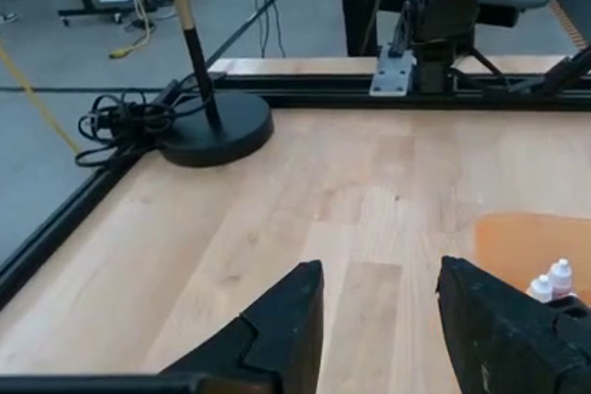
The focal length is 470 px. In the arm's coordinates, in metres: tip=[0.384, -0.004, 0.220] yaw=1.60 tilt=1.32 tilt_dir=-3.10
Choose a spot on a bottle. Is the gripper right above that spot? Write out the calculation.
Bottle: at (541, 285)
Going straight down, the gripper lands: below the picture
Error right in the picture ~ 0.126 m
Error up in the picture ~ 0.154 m
Picture right, in the arm's axes = (cos(yaw), sin(yaw)) = (cos(1.60), sin(1.60)) = (-0.029, 1.000)
Picture up, in the arm's axes = (-sin(yaw), cos(yaw)) = (-1.000, -0.029)
Move = error right * picture right + error up * picture up = 0.126 * (-0.029, 1.000) + 0.154 * (-1.000, -0.029) = (-0.158, 0.122) m
Target = tip + move = (0.384, -0.004) + (-0.158, 0.122) = (0.226, 0.118) m
Distance to move = sqrt((-0.158)**2 + 0.122**2) = 0.200 m
Lined up (within 0.02 m)? 0.200 >= 0.02, so no
